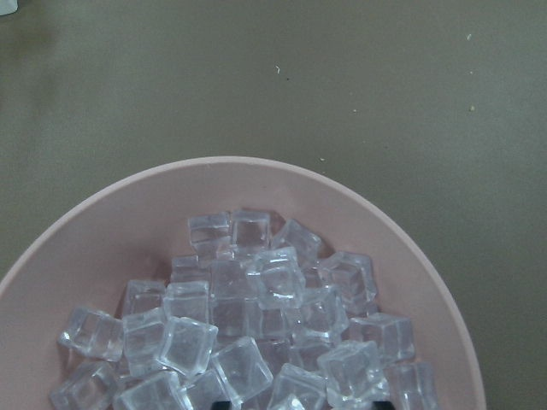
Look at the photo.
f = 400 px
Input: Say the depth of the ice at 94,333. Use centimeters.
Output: approximately 19.9 centimeters
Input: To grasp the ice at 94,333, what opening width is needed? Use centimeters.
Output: approximately 3.0 centimeters
